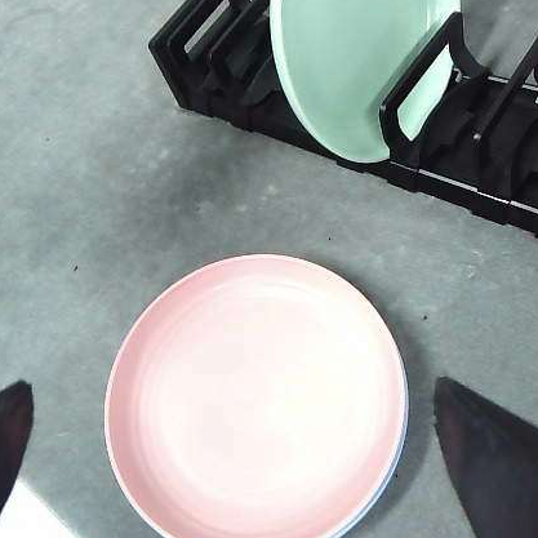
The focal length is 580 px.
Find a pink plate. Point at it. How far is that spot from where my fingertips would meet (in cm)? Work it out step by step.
Where the fingertips would meet: pixel (238, 398), depth ≈ 12.3 cm
Pink plate: pixel (256, 396), depth ≈ 40.2 cm
Forward = object depth - fingertip depth = 40.2 - 12.3 = 27.9 cm
Right of the fingertips ≈ 1.5 cm
Down from the fingertips ≈ 6.6 cm
Straight-line distance = sqrt(forward^2 + right^2 + down^2) = sqrt(27.9^2 + 1.5^2 + 6.6^2) = 28.7 cm
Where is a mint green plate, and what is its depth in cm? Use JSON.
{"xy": [354, 14], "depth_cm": 42.4}
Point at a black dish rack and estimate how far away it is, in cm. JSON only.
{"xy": [523, 138], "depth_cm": 41.2}
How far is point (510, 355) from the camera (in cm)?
37.3
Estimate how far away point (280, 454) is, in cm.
37.7
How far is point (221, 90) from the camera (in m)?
0.529
